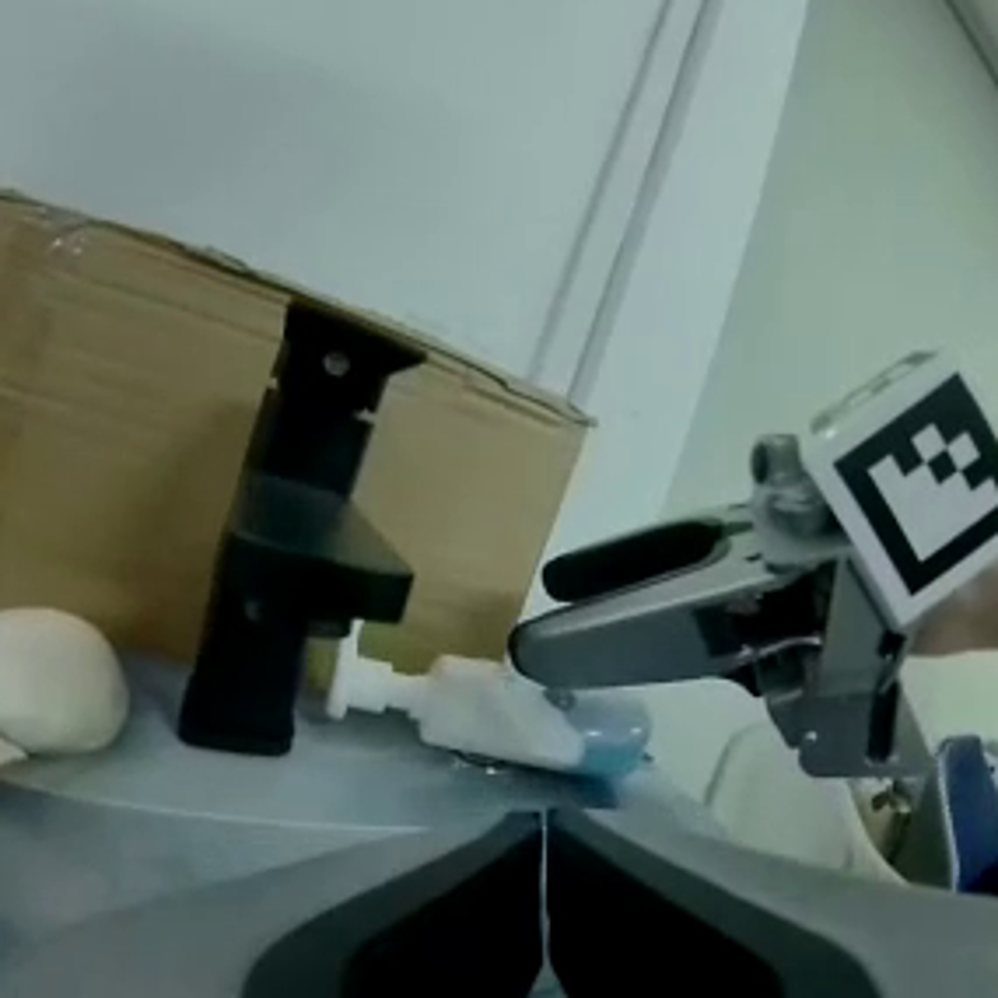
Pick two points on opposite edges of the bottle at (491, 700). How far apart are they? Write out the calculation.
Real size ≈ 4.5 cm
Endpoints: (478, 753), (501, 665)
Size in pixels = √((501 − 478)² + (753 − 665)²) = 91 px
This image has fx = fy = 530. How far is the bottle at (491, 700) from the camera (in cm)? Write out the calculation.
Distance from the camera = focal length × real size ÷ size in pixels = 530 × 4.5 ÷ 91 = 26.2 cm
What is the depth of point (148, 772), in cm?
15.5
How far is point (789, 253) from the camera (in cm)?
67.2
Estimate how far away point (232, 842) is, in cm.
15.6
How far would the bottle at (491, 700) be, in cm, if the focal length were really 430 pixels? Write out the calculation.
Distance from the camera = focal length × real size ÷ size in pixels = 430 × 4.5 ÷ 91 = 21.3 cm
